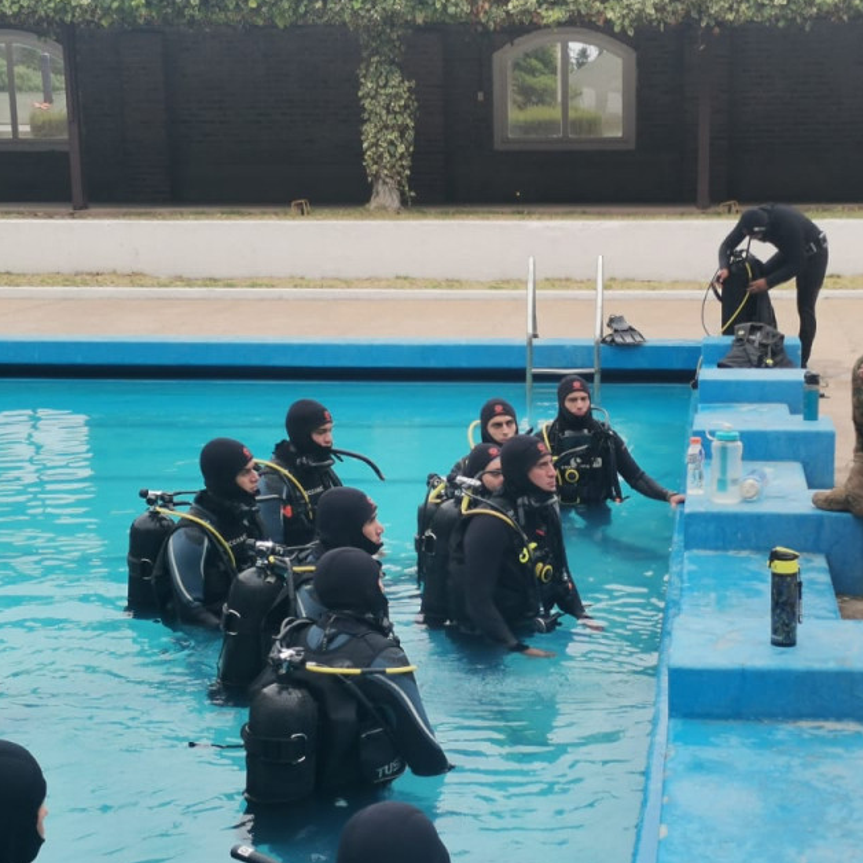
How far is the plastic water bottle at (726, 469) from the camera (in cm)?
647.7
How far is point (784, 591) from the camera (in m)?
4.543
